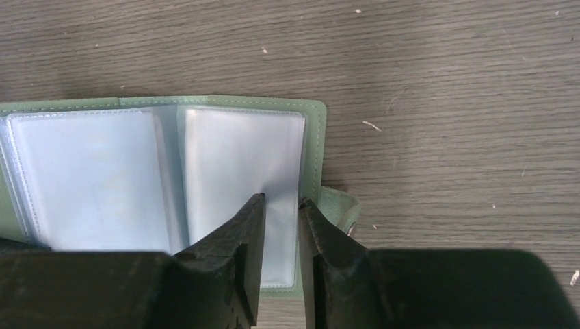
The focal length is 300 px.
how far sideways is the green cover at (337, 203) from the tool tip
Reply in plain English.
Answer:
Around 2.9cm right.
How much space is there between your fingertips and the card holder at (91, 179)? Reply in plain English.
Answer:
approx 9.0cm
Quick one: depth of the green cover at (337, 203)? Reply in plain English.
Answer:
15.0cm.
